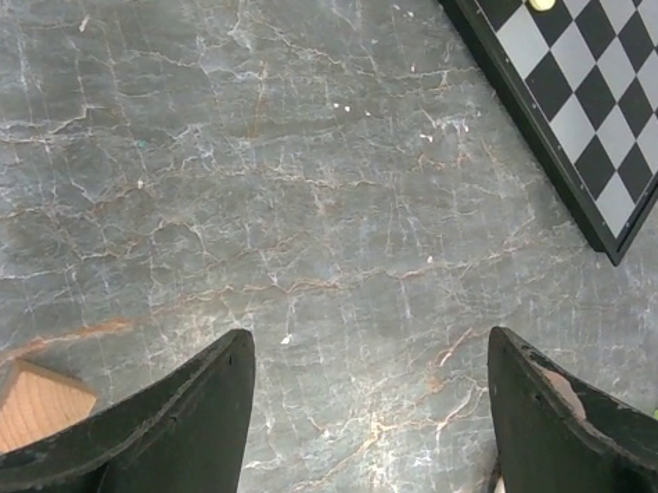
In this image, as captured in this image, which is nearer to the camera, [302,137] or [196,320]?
[196,320]

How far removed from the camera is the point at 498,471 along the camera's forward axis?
0.39 meters

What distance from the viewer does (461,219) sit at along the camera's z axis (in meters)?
0.38

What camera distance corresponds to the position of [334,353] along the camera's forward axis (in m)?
0.33

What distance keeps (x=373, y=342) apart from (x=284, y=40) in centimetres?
17.3

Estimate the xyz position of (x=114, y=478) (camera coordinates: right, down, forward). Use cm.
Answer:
(-2.4, 2.6, 6.9)

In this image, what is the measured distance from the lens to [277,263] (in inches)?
12.43

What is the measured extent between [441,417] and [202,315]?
0.17m

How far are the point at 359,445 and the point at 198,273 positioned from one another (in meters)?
0.14

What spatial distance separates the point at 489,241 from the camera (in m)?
0.39

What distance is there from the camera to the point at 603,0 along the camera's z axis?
0.42m

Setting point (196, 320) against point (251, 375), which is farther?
point (196, 320)

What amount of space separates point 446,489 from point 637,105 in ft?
1.04

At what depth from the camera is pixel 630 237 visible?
1.433 ft

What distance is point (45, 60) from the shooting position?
264mm

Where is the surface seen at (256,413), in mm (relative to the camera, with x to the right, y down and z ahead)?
(-36, 86, 308)

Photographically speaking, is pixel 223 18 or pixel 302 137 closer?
pixel 223 18

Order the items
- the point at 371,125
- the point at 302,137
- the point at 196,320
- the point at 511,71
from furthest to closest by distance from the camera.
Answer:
the point at 511,71 > the point at 371,125 > the point at 302,137 > the point at 196,320

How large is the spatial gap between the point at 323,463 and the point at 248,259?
0.12 meters

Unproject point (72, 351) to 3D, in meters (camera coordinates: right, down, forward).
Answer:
(-0.110, 0.046, 0.267)

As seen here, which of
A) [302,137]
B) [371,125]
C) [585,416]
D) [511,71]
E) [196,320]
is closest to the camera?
[585,416]

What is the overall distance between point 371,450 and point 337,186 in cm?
15.3

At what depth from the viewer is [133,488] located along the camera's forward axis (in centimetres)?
7.4
